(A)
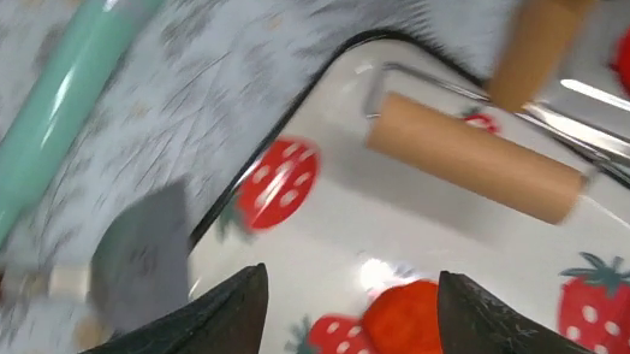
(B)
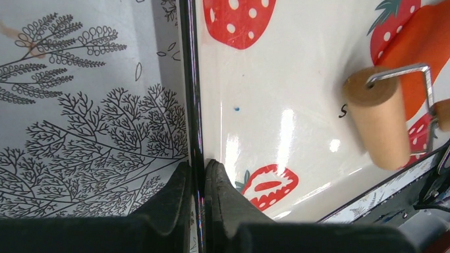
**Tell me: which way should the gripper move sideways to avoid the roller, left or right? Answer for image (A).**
Left.

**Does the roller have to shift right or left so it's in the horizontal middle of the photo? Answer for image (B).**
Left.

